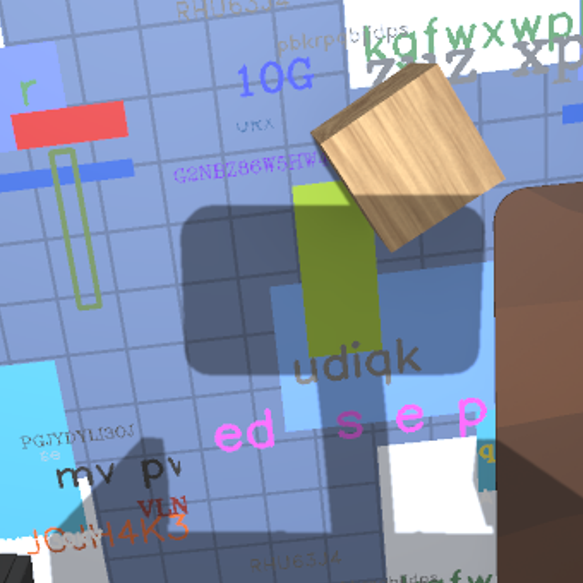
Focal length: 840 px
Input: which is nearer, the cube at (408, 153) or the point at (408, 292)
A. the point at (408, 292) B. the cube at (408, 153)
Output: B. the cube at (408, 153)
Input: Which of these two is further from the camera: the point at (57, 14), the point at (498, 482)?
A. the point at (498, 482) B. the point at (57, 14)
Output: A. the point at (498, 482)
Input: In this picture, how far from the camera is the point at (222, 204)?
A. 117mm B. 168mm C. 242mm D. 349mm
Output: C. 242mm
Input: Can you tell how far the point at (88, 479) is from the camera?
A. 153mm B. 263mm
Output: B. 263mm
